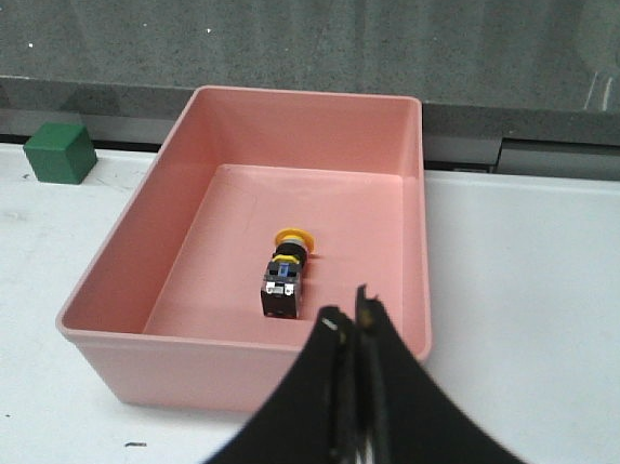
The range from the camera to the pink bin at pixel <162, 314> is 0.47 metres.
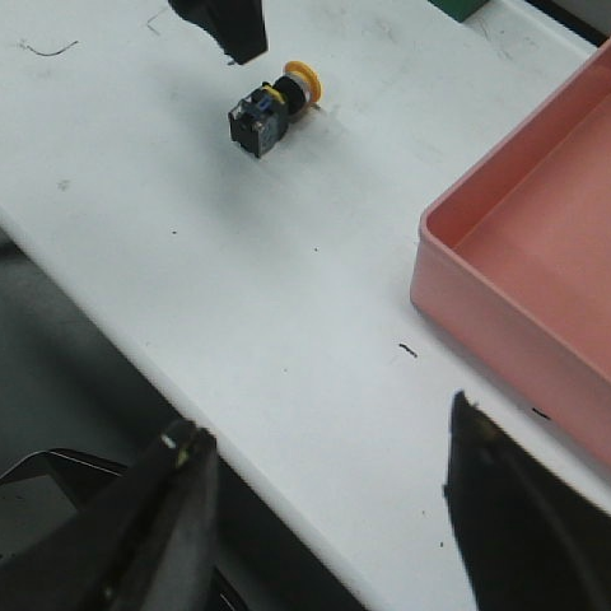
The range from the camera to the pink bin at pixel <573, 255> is 0.47 metres.
